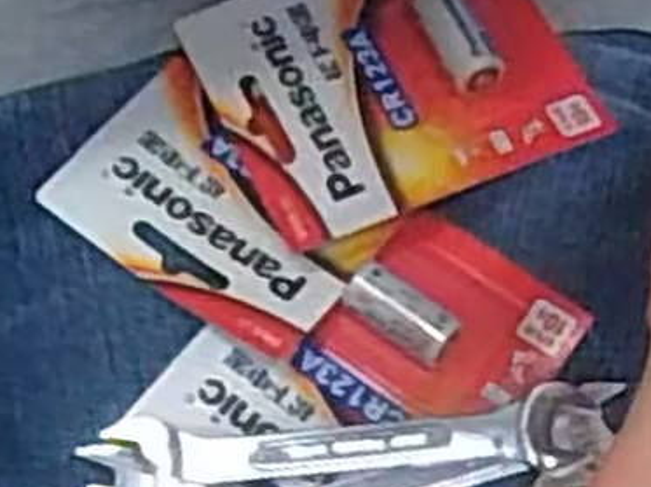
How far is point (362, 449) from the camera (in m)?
0.395
